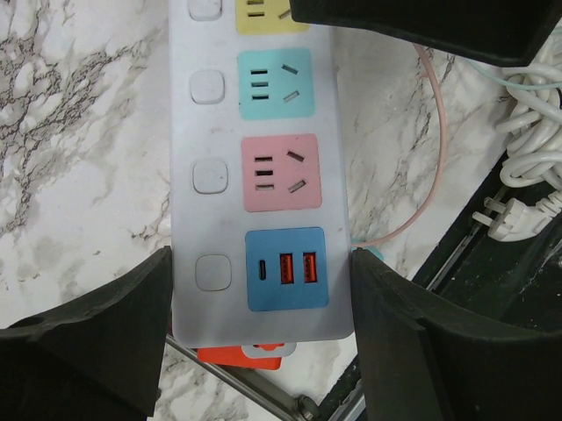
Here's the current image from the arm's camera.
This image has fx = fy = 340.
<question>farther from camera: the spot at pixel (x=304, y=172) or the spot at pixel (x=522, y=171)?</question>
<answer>spot at pixel (x=522, y=171)</answer>
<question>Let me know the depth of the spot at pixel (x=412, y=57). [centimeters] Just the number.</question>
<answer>25.1</answer>
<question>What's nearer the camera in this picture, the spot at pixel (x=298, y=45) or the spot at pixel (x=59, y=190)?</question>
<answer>spot at pixel (x=298, y=45)</answer>
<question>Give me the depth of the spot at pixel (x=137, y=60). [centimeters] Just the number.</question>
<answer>24.1</answer>
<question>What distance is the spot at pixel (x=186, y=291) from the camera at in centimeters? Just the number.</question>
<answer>14.3</answer>
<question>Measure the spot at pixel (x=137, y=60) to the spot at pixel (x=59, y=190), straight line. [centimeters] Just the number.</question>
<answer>11.5</answer>
